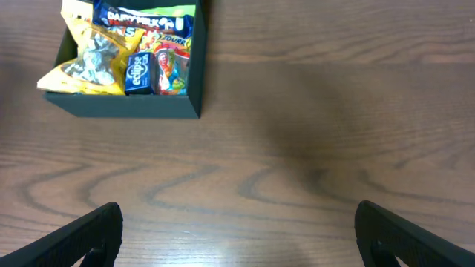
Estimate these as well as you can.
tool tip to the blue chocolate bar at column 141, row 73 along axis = 277 mm
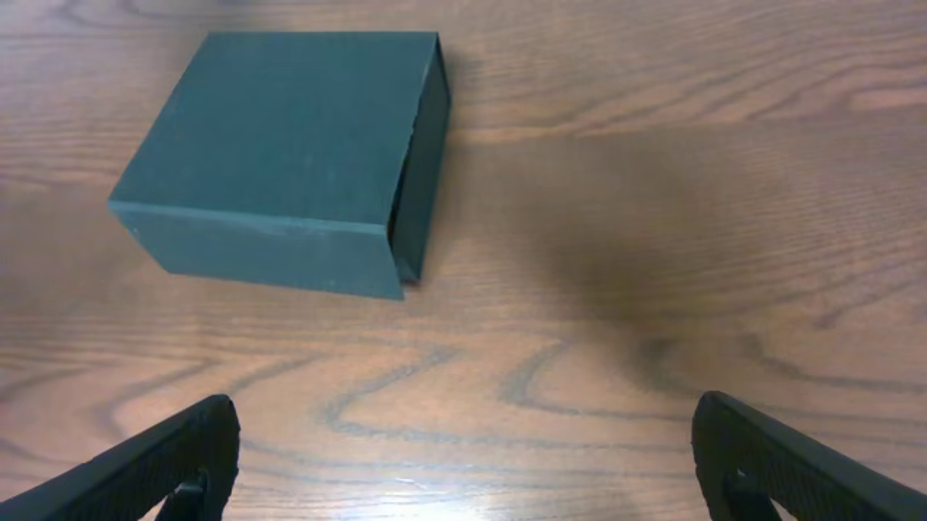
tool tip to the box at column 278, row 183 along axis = 233 mm
